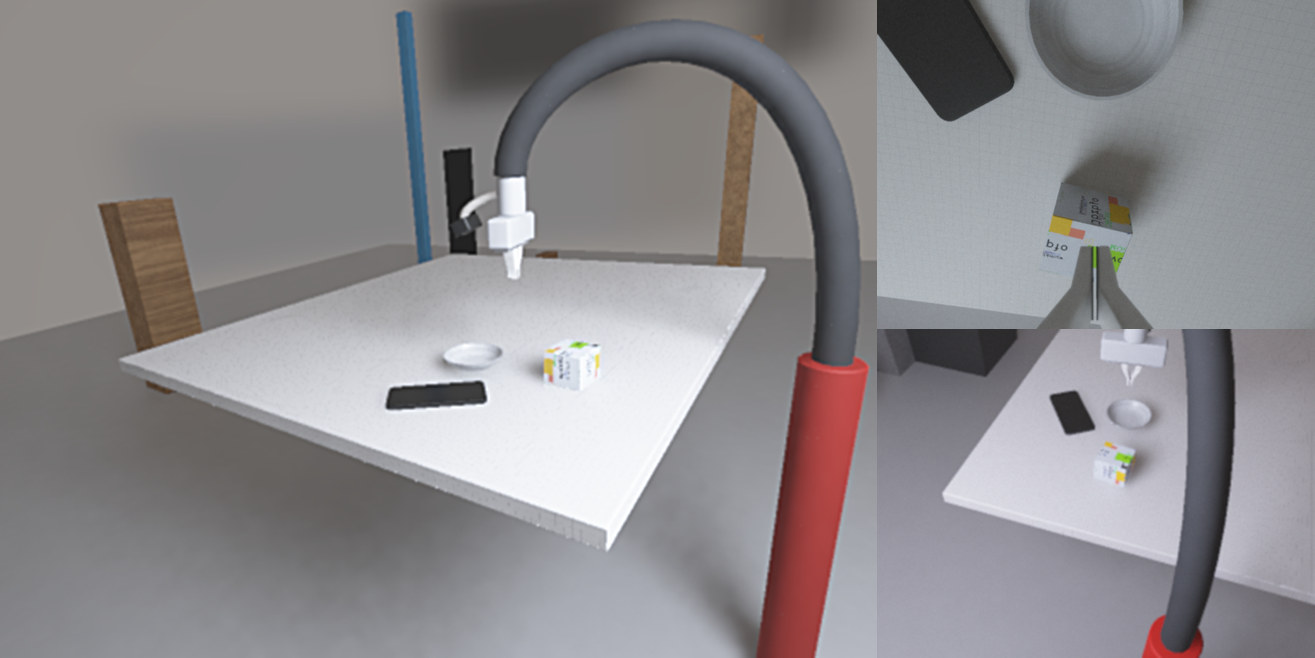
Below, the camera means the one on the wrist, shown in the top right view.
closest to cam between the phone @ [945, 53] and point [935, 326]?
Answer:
The phone @ [945, 53].
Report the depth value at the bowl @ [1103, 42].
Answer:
21.9 cm.
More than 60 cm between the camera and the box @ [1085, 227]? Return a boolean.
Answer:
False
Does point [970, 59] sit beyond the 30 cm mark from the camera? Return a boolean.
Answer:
False
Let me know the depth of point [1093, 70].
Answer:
22.6 cm.
